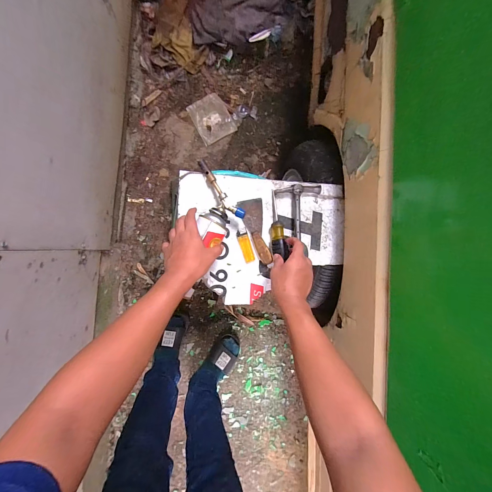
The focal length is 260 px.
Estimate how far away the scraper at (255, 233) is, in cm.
58.5
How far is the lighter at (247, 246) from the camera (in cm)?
58.6
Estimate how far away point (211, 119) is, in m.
0.995
